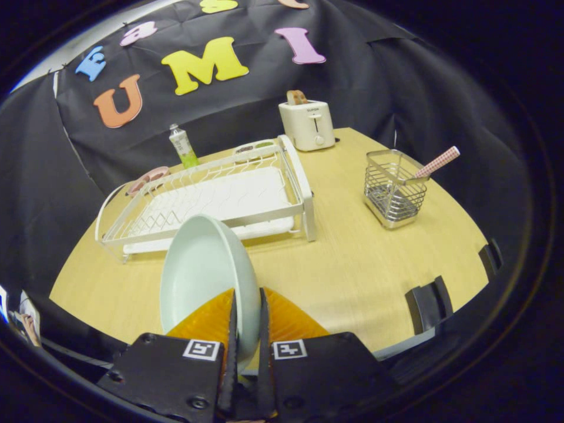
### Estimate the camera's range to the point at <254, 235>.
28.5 cm, roughly.

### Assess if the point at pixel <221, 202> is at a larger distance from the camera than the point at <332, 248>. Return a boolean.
true

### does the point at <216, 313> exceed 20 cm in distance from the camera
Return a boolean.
false

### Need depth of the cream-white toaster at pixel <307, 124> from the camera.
The cream-white toaster at pixel <307, 124> sits about 48.4 cm away.

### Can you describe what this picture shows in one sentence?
A gripper holds a pale green dish above a light wooden table with a white rack, a toaster and a wire basket, in front of a black backdrop decorated with colourful letters.

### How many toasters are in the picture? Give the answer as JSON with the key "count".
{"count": 1}

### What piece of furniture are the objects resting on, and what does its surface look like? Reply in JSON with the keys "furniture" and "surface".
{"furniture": "table", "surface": "light wood"}

